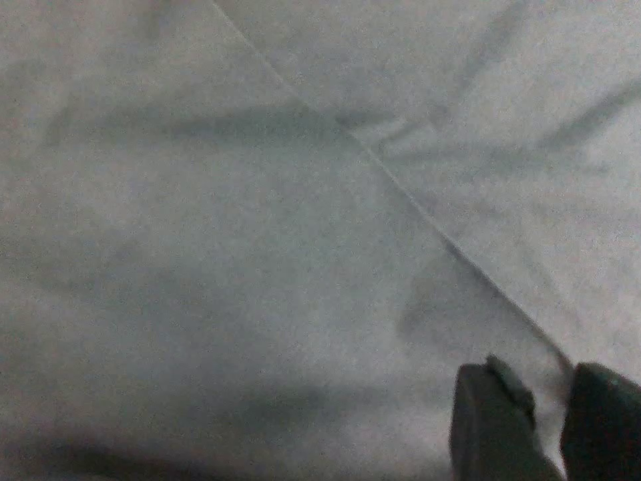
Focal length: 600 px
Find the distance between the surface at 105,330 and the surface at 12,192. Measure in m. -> ~0.057m
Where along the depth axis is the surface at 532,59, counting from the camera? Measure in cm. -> ~23.9cm
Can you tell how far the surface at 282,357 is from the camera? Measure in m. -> ~0.214m
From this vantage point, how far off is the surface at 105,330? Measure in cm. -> ~20.7cm
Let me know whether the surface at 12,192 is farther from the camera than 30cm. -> no
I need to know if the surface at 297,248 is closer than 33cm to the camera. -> yes
